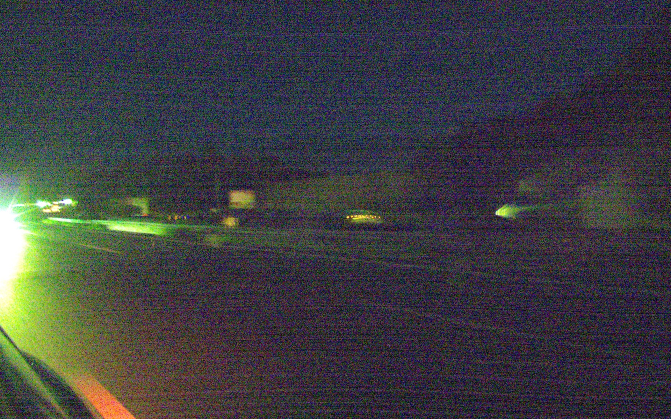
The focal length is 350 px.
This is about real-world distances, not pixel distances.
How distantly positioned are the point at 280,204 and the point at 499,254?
47.4 meters

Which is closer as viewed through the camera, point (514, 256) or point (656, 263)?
point (656, 263)

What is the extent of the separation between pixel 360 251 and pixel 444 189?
2677 cm

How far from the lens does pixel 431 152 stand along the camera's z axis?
4215 cm

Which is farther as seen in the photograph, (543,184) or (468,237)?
(543,184)

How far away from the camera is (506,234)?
1014cm

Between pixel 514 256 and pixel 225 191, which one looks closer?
pixel 514 256

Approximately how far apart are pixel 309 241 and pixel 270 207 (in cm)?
4238

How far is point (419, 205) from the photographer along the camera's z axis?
38.6 m

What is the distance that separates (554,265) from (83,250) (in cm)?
1785

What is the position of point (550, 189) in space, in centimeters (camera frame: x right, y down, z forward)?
(1970, -164, 3119)

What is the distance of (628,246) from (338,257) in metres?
7.80

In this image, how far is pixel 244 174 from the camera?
64.0m

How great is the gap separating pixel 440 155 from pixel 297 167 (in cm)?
2971

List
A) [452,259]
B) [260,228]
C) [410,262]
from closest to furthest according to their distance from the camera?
[452,259] < [410,262] < [260,228]

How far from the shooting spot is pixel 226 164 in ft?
212

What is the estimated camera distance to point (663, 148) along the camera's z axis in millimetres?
24539

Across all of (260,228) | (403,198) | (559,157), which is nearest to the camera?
(260,228)

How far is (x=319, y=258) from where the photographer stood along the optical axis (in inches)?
460

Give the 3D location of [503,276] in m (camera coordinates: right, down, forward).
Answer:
(4.02, 1.54, 8.12)

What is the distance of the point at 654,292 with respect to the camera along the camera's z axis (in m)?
6.25

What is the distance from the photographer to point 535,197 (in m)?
29.6

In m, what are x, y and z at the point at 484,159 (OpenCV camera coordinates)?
(14.27, -4.38, 32.23)
